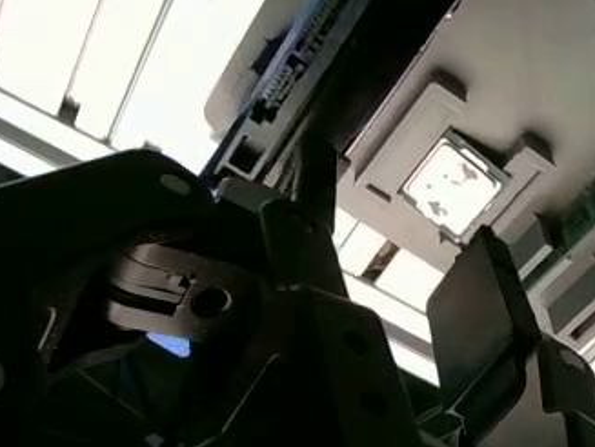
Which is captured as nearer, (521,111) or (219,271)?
(219,271)

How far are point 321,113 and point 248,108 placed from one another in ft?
0.054

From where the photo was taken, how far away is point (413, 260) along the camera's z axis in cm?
34.4

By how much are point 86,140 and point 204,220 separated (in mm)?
244

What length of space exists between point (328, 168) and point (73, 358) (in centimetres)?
6.6

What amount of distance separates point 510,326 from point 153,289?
6.2 cm

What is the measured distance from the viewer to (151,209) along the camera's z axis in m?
0.103

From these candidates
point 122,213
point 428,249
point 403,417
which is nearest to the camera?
point 403,417

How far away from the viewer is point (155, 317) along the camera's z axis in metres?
0.104

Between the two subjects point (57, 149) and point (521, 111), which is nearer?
point (521, 111)

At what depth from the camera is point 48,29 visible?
31.4 cm

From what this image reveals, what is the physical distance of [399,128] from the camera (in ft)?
0.969

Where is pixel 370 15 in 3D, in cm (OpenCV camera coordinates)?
(1.4, -4.0, 14.1)

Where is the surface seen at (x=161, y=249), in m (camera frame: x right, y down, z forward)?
(-0.019, 0.004, 0.101)

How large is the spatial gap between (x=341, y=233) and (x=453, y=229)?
5.7cm

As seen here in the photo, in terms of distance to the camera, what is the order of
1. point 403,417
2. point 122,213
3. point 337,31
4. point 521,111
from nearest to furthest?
point 403,417
point 122,213
point 337,31
point 521,111

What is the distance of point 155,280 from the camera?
0.340 feet

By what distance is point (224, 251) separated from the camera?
10.8 cm

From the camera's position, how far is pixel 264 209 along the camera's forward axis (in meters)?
0.120

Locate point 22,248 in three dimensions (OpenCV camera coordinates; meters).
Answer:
(-0.032, 0.003, 0.086)

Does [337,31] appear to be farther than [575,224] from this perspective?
No

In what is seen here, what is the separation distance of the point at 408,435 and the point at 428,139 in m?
0.232

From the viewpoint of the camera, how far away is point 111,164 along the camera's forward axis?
10.8 centimetres
